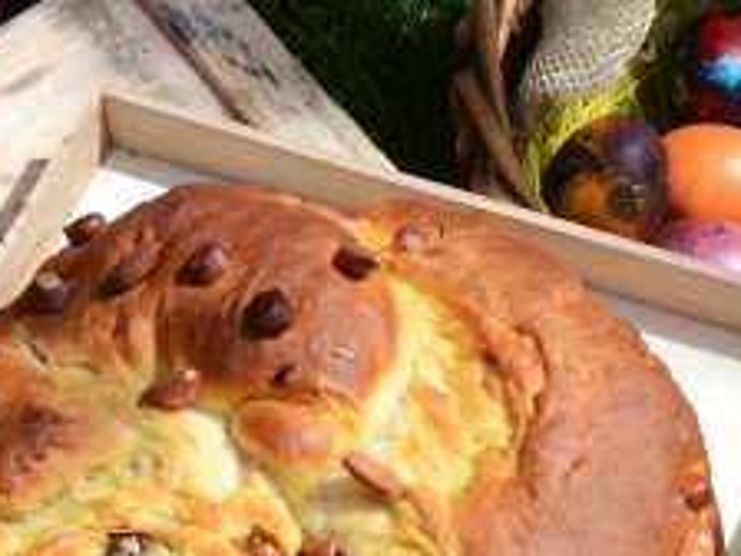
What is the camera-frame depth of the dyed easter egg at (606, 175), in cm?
280.3
